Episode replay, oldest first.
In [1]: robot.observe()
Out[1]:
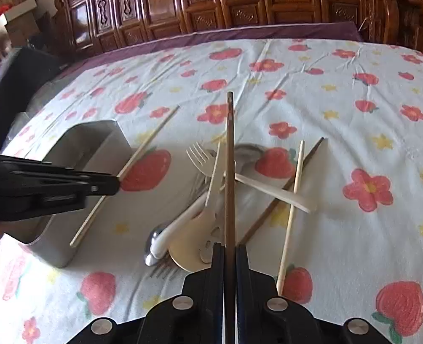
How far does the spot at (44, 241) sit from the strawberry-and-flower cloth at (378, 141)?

Approx. 40.2 cm.

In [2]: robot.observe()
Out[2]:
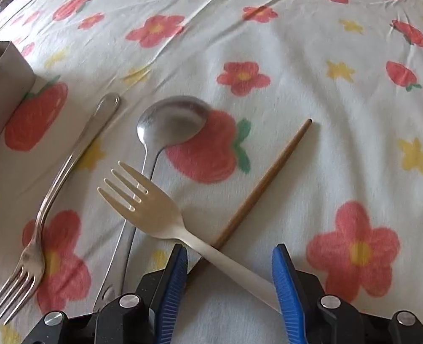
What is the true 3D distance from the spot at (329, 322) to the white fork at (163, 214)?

Approx. 9.5 cm.

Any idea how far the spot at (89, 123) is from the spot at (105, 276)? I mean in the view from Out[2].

Approx. 10.9 cm.

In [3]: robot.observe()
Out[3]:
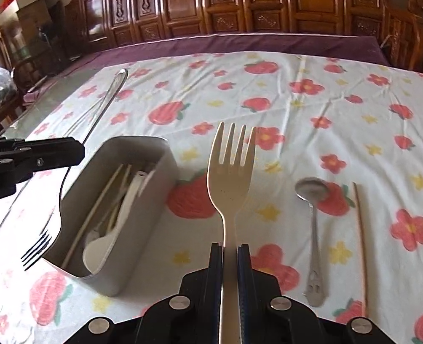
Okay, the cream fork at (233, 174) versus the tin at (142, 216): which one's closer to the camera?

The cream fork.

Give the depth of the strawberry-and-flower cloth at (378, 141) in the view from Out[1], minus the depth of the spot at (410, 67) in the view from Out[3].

-28.6 cm.

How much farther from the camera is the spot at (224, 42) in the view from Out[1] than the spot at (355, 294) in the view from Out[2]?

54.1 cm.

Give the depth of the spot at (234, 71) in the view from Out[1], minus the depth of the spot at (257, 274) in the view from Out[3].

38.9 cm.

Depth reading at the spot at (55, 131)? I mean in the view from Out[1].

Approx. 52.8 cm.

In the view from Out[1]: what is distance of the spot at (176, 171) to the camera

Approx. 31.9 cm.

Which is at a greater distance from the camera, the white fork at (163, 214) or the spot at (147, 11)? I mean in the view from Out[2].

The spot at (147, 11).

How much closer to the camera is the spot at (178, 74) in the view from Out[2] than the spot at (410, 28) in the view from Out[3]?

34.3 cm.

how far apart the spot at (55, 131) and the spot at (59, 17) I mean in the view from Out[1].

Approx. 167.7 cm.

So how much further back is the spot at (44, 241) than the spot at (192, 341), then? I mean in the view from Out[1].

Approx. 15.9 cm.

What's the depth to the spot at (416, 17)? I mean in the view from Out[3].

Approx. 45.4 cm.

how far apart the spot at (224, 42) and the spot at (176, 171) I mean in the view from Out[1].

Approx. 49.0 cm.

